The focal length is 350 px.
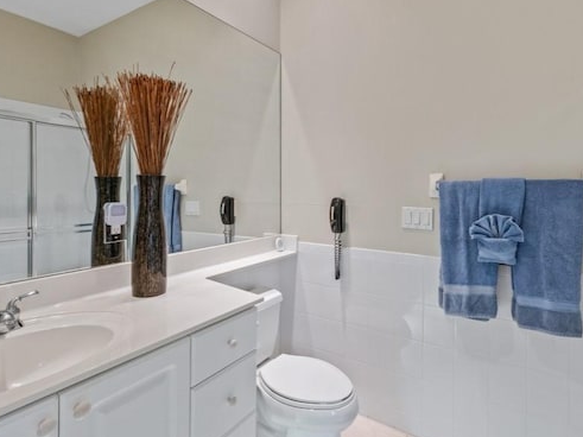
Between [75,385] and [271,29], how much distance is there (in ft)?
6.33

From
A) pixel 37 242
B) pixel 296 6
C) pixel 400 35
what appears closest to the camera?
pixel 37 242

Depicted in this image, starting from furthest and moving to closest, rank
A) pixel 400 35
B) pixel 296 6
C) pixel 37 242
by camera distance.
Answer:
pixel 296 6, pixel 400 35, pixel 37 242

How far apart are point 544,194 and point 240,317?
48.2 inches

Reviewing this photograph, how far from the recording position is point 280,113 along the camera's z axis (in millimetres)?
2082

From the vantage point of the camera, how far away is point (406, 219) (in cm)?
167

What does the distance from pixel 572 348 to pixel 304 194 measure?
1384 millimetres

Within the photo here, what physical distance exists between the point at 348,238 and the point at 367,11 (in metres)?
1.18

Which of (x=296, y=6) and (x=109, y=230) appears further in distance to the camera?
(x=296, y=6)

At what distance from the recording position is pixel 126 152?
53.9 inches

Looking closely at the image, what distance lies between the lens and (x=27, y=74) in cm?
113

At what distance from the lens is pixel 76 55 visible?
122 cm

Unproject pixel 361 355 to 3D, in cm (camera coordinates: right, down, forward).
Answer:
(37, 71, 187)

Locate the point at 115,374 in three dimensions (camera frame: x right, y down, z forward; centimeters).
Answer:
(-41, 36, 88)

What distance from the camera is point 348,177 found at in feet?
6.05

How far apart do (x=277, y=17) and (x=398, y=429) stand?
234 cm

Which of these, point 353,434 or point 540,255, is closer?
point 540,255

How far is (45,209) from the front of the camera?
1211 mm

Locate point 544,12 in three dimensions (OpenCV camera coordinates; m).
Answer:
(1.01, -0.82, 1.30)

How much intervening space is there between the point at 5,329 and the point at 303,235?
1.35 metres

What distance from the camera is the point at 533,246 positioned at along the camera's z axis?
133 centimetres

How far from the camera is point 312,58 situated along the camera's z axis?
6.31ft

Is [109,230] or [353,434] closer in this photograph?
[109,230]
